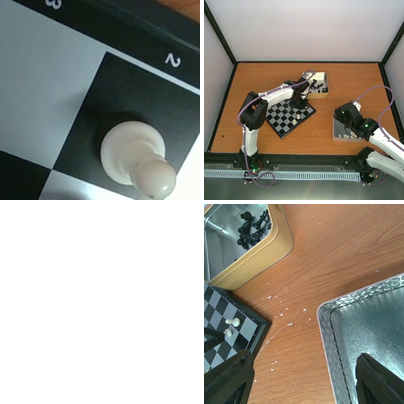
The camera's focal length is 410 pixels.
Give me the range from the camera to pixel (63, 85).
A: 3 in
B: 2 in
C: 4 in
C: 4 in
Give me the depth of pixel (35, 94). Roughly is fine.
4 in
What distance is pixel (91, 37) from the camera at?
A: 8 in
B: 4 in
B: 4 in
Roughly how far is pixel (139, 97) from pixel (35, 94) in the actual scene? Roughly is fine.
1 in
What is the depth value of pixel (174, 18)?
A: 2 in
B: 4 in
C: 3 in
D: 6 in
B: 4 in
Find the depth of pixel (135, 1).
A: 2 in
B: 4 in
B: 4 in
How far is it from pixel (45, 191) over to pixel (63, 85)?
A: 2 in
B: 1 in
B: 1 in
